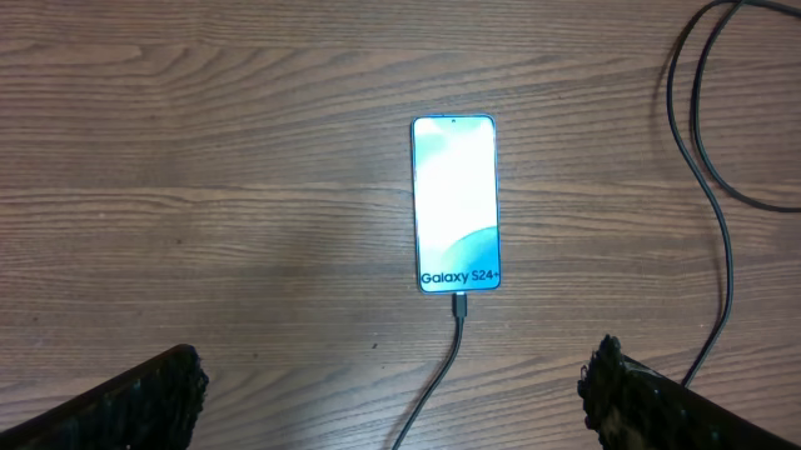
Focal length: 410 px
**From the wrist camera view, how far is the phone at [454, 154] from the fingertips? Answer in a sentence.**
The fingertips are 28.9 centimeters from the phone.

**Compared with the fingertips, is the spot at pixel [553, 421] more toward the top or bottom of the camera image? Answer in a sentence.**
The spot at pixel [553, 421] is nearer the bottom of the camera image than the fingertips.

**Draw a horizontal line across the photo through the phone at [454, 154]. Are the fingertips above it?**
No.

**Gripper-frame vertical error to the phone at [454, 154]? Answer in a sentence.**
Move the gripper 3.0 centimeters down.

